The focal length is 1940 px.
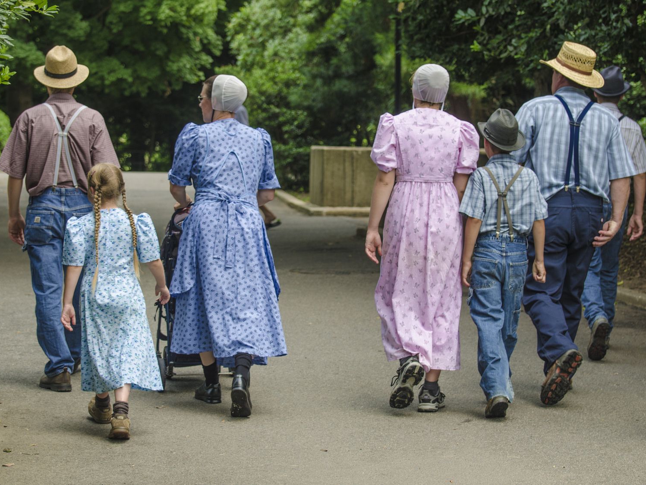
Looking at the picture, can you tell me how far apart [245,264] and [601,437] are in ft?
7.66

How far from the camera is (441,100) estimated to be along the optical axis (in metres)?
11.3

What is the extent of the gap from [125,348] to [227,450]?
2.93 ft

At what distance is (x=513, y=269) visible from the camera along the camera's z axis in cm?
1111

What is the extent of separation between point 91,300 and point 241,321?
47.0 inches

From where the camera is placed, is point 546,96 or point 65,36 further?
point 65,36

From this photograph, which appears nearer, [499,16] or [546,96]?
[546,96]

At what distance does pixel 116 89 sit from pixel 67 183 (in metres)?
58.9

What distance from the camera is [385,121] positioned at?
11189 millimetres

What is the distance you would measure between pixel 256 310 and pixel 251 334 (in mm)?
165

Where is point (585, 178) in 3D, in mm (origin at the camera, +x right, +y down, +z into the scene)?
(1614, -395, 11914)

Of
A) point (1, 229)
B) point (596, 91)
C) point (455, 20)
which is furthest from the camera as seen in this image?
point (1, 229)

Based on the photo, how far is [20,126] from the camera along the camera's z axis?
12.0 m

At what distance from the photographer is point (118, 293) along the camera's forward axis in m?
10.2

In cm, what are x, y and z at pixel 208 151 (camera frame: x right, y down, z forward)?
(-66, -53, 1123)

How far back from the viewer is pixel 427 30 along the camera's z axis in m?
25.3

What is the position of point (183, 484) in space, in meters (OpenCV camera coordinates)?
(-0.62, 1.08, 8.65)

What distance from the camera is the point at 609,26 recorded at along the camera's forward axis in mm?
18747

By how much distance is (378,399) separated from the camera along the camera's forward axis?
11783 millimetres

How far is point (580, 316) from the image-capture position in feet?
40.7

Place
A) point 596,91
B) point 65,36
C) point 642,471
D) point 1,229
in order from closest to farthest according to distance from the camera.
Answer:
point 642,471, point 596,91, point 1,229, point 65,36

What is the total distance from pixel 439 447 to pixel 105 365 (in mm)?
1795

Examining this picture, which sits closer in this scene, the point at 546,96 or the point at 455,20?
the point at 546,96
